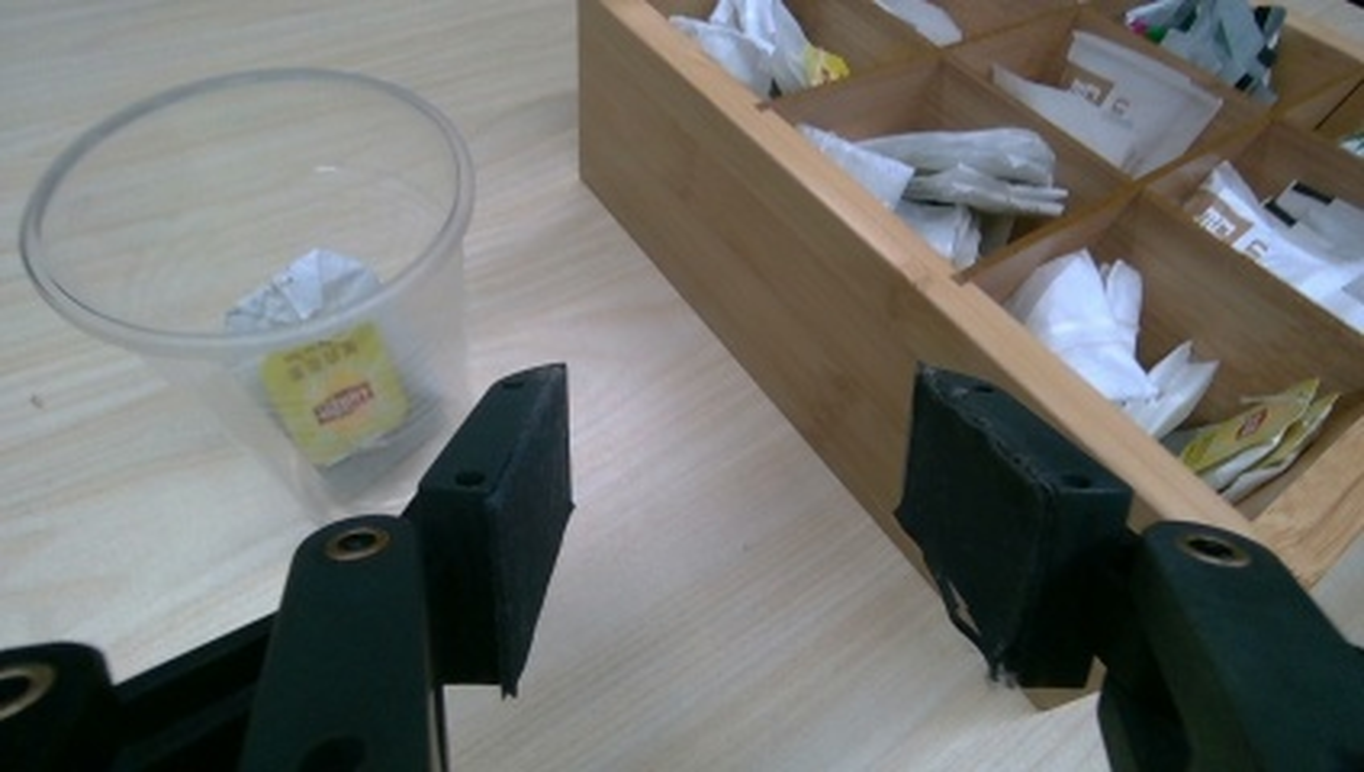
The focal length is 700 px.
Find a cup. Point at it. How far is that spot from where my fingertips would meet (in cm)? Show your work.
Where the fingertips would meet: at (741, 432), depth ≈ 11.4 cm
Cup: at (249, 217), depth ≈ 14.8 cm
Forward = object depth − fingertip depth = 14.8 − 11.4 = 3.4 cm
Right of the fingertips ≈ -10.2 cm
Down from the fingertips ≈ -4.4 cm
Distance = √(forward² + right² + down²) = √(3.4² + (-10.2)² + (-4.4)²) = 11.6 cm
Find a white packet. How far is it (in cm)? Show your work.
Pixel: (1011, 152)
Opposite edges: (880, 137), (1052, 160)
Size in the image = √((1052 − 880)² + (160 − 137)²) = 174 px
Real size ≈ 4.5 cm
Depth = focal length × real size / size in the image = 700 × 4.5 / 174 = 18.1 cm
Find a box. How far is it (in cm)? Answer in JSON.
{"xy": [815, 284], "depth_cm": 17.7}
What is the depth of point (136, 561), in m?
0.17
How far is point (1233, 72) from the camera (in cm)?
21.3
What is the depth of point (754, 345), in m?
0.21
